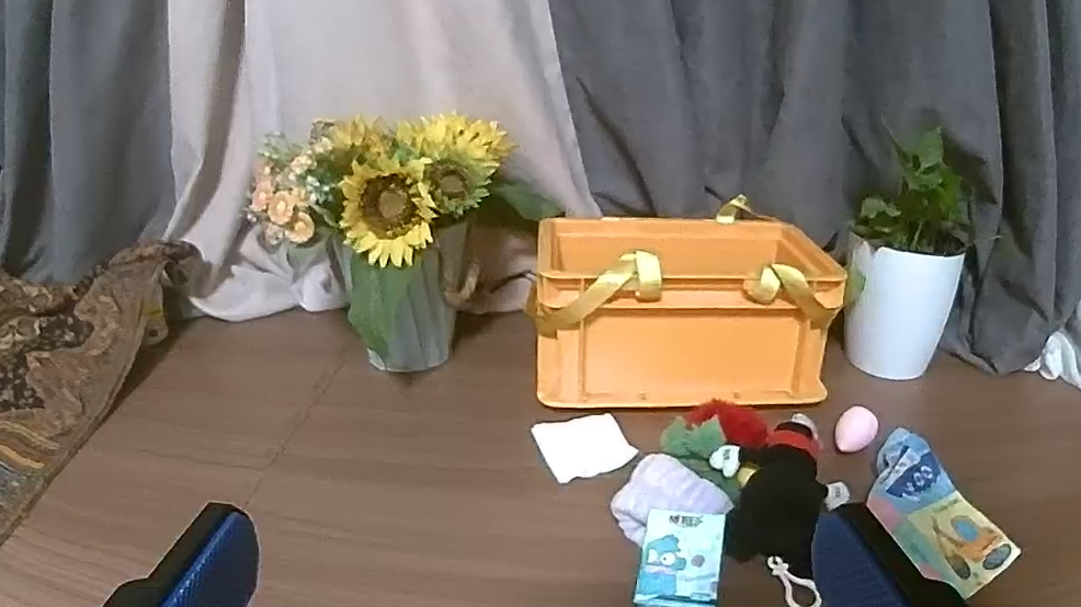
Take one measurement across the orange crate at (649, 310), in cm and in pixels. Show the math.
Real size: about 28.1 cm
Edges: (531, 313), (834, 313)
Size in pixels = 834 - 531 = 303 px
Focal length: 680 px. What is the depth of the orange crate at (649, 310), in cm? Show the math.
Depth = focal length * real size / size in pixels = 680 * 28.1 / 303 = 63.1 cm
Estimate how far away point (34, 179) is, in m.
0.79
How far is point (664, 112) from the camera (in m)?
0.73
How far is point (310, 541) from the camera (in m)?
0.47
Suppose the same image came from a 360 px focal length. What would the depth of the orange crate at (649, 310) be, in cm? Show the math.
Depth = focal length * real size / size in pixels = 360 * 28.1 / 303 = 33.4 cm
